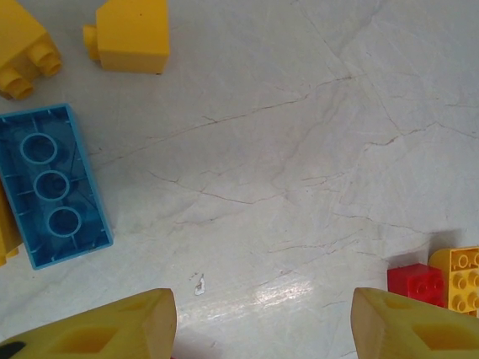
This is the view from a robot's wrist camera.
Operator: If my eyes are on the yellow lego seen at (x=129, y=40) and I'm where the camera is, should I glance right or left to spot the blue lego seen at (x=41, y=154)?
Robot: Left
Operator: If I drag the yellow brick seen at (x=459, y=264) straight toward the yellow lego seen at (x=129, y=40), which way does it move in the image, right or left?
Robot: Left
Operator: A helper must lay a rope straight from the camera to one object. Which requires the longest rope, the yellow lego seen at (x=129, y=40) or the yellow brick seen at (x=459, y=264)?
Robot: The yellow brick
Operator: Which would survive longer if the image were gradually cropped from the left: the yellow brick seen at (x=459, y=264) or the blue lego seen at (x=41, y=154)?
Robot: The yellow brick
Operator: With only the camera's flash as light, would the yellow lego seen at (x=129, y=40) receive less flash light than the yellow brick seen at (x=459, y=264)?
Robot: No
